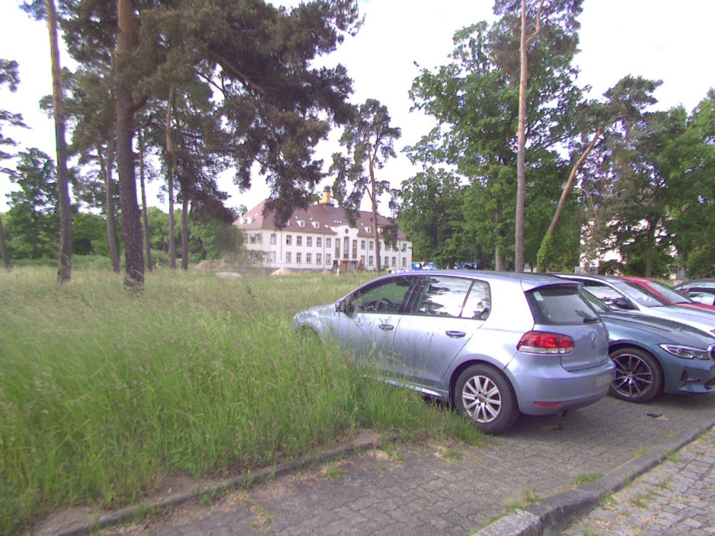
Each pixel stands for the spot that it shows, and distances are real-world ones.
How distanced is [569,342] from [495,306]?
70 cm

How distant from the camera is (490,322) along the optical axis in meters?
4.91

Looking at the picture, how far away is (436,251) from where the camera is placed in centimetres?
8028

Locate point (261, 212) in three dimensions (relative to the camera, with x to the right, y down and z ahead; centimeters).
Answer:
(-173, -96, 925)

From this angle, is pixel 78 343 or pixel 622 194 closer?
pixel 78 343

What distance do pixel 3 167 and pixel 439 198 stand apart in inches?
2196

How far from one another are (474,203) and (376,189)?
550 inches

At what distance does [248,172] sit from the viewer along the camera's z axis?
13.1 meters

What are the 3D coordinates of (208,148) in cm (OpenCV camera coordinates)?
(-219, -170, 752)

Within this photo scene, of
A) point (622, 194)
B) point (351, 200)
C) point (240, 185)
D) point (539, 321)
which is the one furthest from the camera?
point (351, 200)

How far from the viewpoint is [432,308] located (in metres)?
5.43

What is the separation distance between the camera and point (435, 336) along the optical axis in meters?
5.22

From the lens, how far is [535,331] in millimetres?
4696

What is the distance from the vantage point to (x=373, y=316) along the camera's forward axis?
5471mm

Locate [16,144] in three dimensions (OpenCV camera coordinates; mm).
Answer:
(-31147, -10852, 45885)

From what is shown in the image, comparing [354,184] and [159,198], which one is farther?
[354,184]

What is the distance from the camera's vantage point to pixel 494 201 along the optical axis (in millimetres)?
54247

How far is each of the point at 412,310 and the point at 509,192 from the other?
50.1 meters

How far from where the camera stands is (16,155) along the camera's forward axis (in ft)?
152

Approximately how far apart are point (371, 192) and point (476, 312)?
58483 millimetres

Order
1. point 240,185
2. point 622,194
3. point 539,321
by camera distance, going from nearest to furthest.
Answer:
point 539,321
point 240,185
point 622,194

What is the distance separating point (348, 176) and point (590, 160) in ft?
88.1
